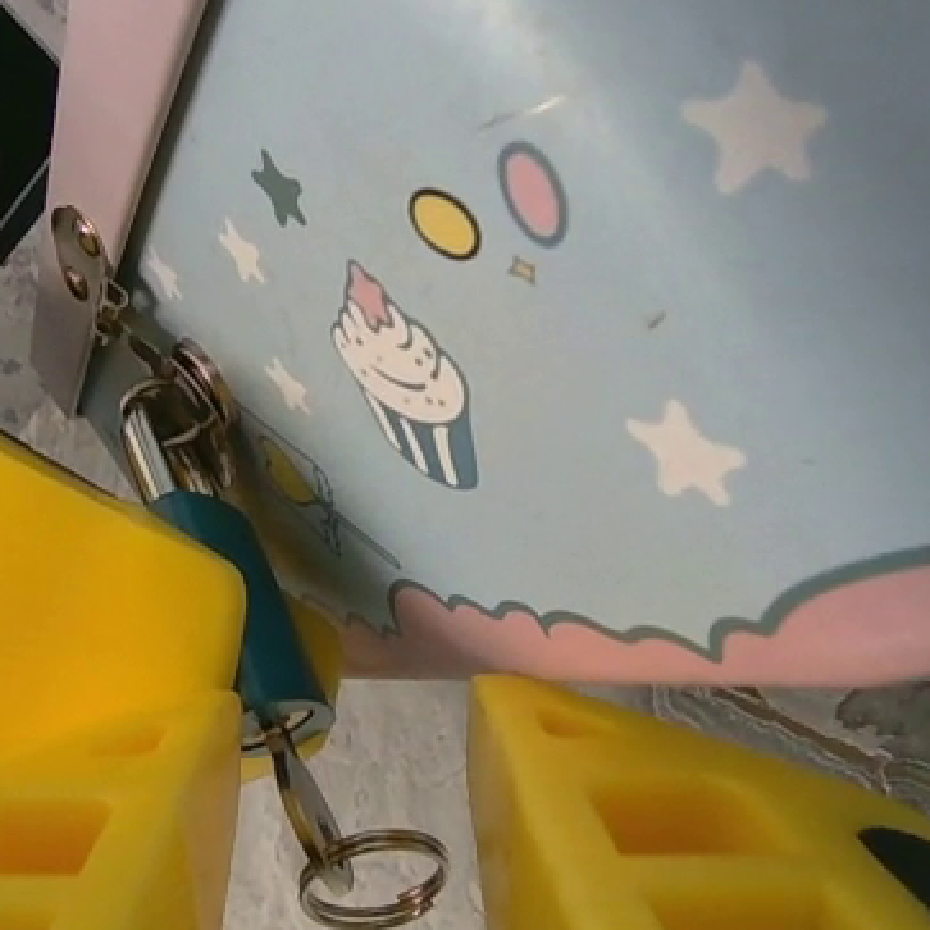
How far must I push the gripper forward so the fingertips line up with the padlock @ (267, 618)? 0.9 centimetres ahead.
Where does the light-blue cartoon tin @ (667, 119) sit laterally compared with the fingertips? Best guess: 1.5 centimetres to the right.
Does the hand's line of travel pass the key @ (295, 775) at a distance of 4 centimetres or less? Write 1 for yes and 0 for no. 1
